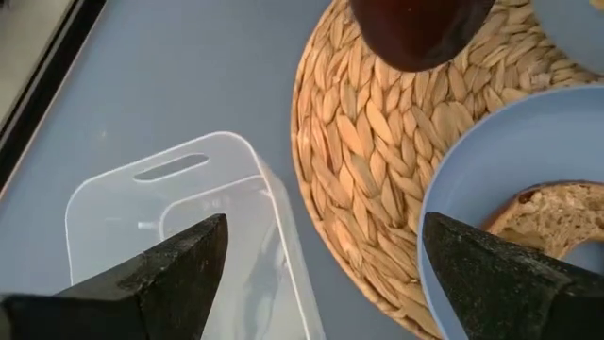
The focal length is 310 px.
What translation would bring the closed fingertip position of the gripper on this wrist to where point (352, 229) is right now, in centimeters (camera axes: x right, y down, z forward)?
(2.5, 2.2, 11.3)

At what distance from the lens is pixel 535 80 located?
8.40 inches

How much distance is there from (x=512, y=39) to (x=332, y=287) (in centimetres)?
22.7

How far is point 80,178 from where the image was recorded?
0.302m

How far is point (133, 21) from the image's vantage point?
325 mm

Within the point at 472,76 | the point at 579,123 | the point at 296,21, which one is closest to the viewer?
the point at 579,123

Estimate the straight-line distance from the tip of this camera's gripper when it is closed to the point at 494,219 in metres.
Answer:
0.125

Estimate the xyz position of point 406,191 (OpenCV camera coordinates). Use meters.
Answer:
(0.073, 0.013, 0.220)

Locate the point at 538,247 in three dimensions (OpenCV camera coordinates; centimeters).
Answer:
(13.4, 4.3, 17.3)

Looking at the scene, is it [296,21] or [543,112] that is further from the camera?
[296,21]

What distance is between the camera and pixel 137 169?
0.657 feet

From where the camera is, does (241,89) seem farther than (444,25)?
Yes

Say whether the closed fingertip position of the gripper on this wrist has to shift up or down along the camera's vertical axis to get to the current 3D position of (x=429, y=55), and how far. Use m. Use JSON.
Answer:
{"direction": "up", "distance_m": 0.060}

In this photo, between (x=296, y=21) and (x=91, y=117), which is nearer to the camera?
(x=296, y=21)

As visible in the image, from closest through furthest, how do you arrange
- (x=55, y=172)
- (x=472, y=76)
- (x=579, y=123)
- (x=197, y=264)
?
(x=197, y=264)
(x=579, y=123)
(x=472, y=76)
(x=55, y=172)

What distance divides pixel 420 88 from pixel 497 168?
0.080 meters

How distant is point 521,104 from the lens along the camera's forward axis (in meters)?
0.184

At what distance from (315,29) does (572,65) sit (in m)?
0.191

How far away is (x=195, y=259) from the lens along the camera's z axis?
0.254 feet

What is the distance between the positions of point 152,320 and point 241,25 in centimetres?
28.8

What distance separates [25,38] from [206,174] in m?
0.300

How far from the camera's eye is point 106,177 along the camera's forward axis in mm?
199

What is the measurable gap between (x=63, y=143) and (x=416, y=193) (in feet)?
1.146

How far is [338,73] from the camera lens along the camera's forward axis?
250 millimetres

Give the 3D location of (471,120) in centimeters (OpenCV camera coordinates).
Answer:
(12.0, -3.8, 21.9)

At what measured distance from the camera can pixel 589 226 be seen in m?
0.168

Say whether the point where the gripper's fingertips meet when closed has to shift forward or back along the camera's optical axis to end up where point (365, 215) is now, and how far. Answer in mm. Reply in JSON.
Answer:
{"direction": "forward", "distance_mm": 113}
